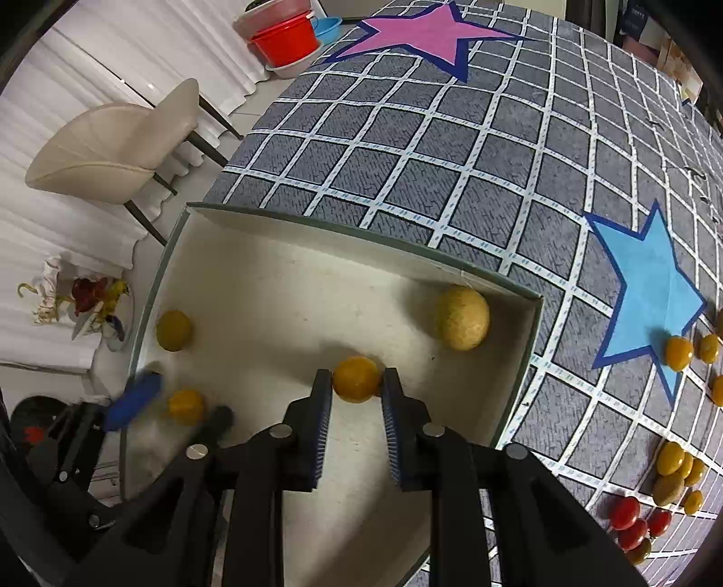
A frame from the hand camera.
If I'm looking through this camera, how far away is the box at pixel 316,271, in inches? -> About 6.0 in.
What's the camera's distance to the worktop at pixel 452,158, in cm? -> Depth: 14.5 cm.
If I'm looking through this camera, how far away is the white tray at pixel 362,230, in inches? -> Close to 4.6 in.
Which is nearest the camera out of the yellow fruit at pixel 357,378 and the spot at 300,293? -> Going with the yellow fruit at pixel 357,378.
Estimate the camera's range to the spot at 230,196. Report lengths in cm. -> The depth is 19.0 cm.
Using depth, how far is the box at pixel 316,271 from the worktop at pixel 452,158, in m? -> My estimate is 0.107 m.
